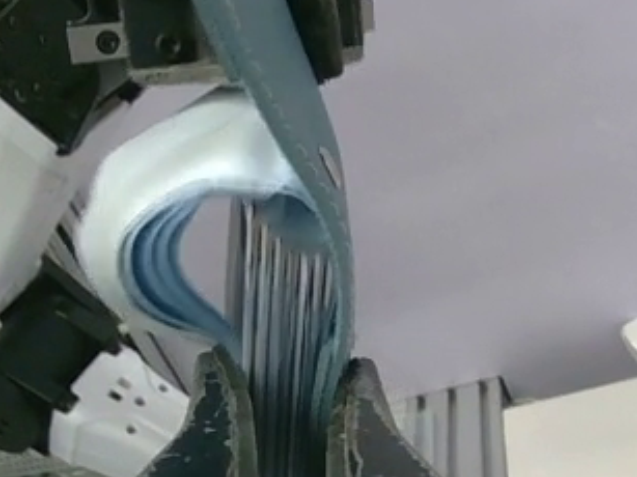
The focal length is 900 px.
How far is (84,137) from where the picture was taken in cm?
38.0

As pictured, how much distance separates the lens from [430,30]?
0.667 m

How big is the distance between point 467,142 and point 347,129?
0.311ft

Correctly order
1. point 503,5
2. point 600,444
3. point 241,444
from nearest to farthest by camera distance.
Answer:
point 241,444 < point 503,5 < point 600,444

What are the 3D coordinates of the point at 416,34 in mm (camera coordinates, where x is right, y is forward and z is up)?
(72, 670, 150)

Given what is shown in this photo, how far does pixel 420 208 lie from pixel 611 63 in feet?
0.607

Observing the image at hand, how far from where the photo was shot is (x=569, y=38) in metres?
0.656

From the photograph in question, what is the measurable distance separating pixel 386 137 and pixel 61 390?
1.109 feet

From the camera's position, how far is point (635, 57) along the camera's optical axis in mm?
657

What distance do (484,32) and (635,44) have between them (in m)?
0.108

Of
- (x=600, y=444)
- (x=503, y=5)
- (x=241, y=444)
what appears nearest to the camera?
(x=241, y=444)

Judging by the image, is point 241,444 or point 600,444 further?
point 600,444

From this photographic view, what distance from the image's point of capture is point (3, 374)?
48.6cm

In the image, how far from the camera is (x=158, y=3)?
212 millimetres

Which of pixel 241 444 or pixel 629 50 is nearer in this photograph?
pixel 241 444

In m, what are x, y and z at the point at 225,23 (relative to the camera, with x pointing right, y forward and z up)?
(-0.012, 0.116, 0.028)

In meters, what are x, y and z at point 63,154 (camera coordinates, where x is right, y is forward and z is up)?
(-0.109, 0.385, 0.036)

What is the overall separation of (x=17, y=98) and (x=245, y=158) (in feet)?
0.834

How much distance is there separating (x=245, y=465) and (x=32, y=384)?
422mm

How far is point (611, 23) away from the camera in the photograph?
648mm

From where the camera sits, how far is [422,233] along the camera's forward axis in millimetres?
755

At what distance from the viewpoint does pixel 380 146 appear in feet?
2.362
